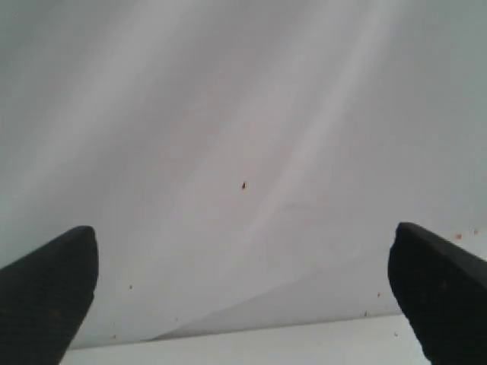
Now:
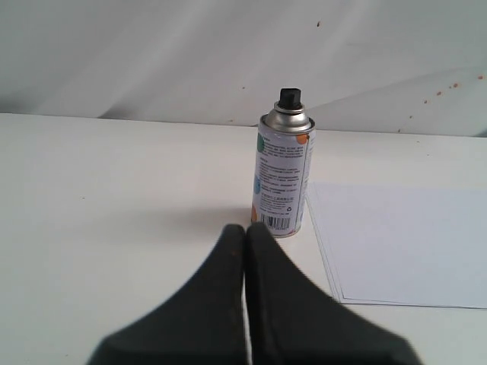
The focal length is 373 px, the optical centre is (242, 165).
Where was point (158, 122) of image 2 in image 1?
out of view
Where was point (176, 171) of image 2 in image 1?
out of view
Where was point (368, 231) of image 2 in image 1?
out of view
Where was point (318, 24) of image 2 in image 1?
[244, 185]
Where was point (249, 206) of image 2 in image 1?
out of view
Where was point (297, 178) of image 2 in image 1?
out of view
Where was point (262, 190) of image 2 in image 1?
out of view
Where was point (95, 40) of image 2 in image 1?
out of view
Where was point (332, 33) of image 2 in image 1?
[263, 195]
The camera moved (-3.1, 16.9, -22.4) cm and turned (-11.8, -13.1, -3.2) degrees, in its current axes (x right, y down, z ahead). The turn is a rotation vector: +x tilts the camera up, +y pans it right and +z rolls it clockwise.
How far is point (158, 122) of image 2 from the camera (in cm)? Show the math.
Same point in image 1: out of view, so can't triangulate
Depth by eye ≈ 70.3 cm
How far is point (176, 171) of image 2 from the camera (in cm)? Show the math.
Same point in image 1: out of view, so can't triangulate
Depth by eye ≈ 55.2 cm
